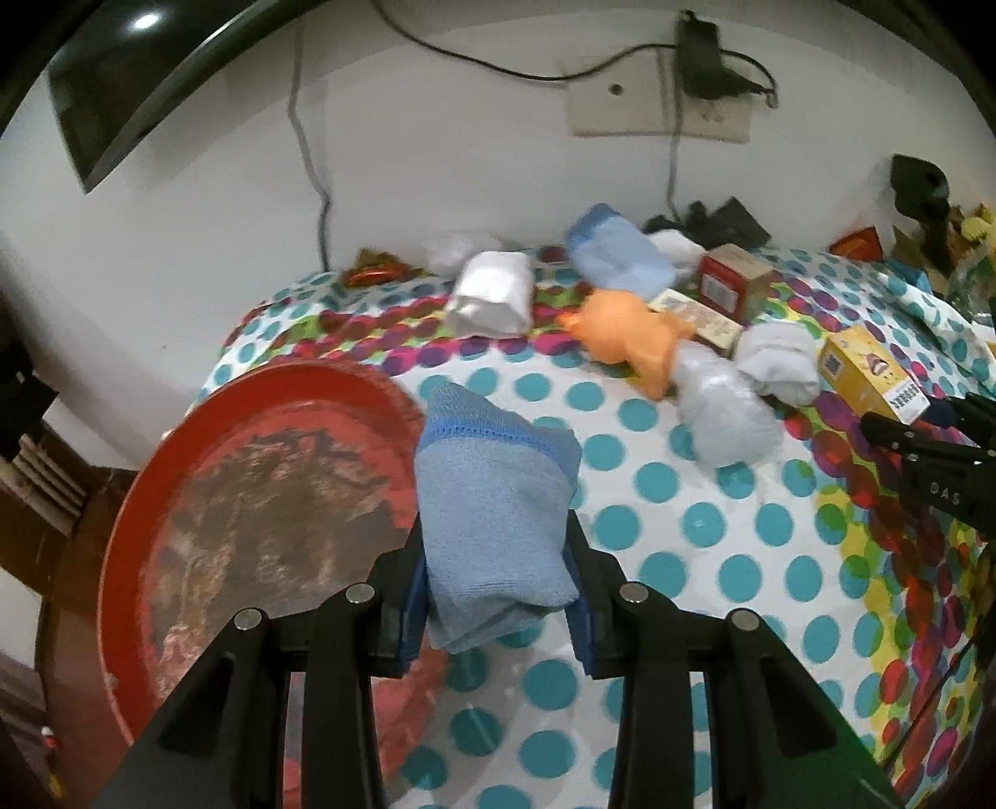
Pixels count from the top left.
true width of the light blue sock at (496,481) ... 1.6 in
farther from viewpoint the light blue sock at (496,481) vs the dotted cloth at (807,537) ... the dotted cloth
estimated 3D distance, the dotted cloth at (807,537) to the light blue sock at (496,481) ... 6.9 in
